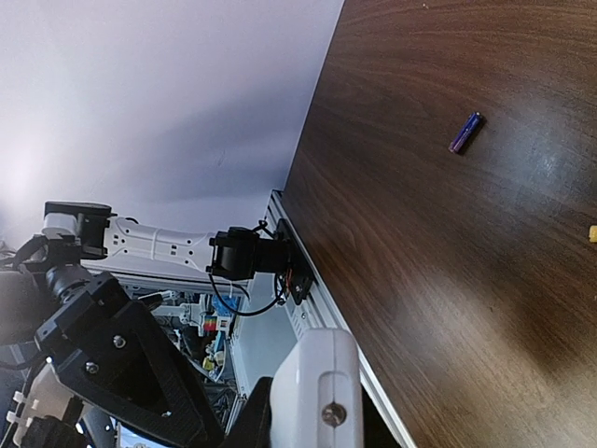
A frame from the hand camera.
more remote of the spot at pixel (187, 275) and the tabletop located at (448, 299): spot at pixel (187, 275)
the spot at pixel (413, 308) distance to camera (millimeters): 294
the purple battery located at (465, 132) depth estimate (millimeters): 247
depth of the spot at pixel (382, 231) (millimeters): 358
